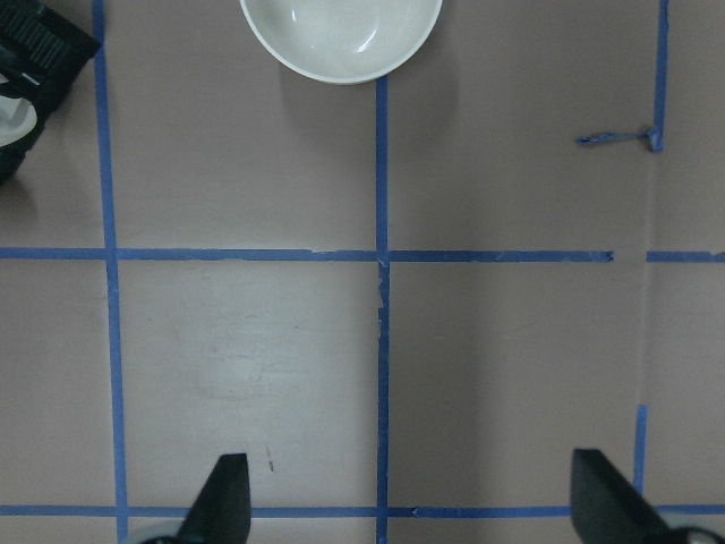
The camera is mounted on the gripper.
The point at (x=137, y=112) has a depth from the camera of 0.455 m.
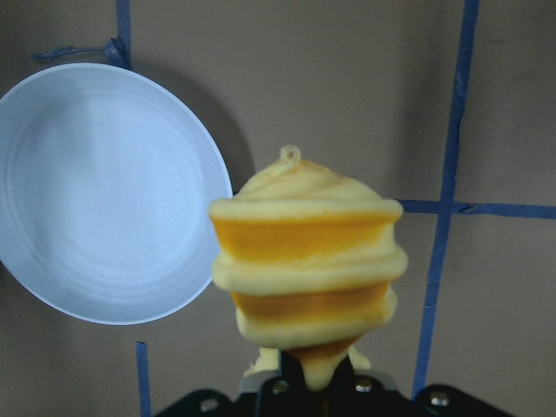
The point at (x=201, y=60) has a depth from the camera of 0.292 m.
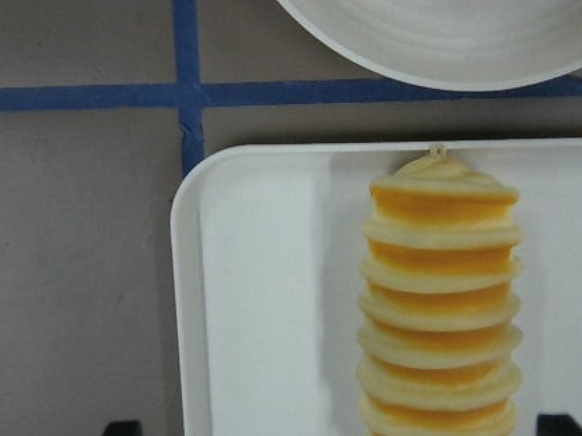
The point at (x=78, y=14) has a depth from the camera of 0.261 m.
